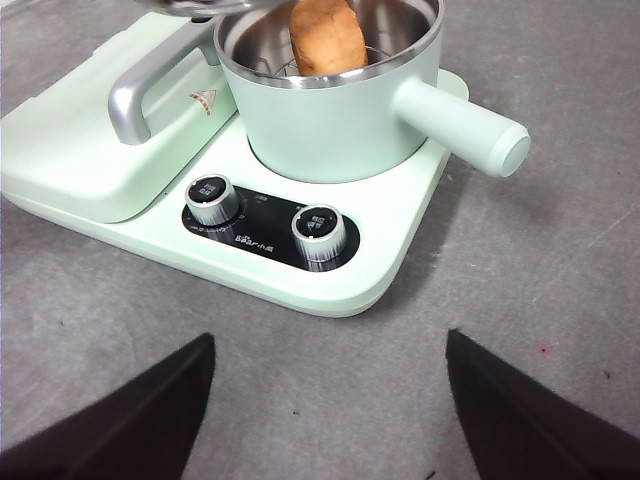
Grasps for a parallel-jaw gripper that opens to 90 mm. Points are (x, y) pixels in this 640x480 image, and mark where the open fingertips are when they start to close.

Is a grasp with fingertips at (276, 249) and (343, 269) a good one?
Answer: No

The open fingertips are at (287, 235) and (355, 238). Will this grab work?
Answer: Yes

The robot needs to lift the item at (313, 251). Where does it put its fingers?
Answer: [[280, 246], [361, 229]]

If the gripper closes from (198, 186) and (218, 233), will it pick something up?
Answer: Yes

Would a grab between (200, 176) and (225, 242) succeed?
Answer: Yes

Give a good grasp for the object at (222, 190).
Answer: [[182, 190], [257, 214]]

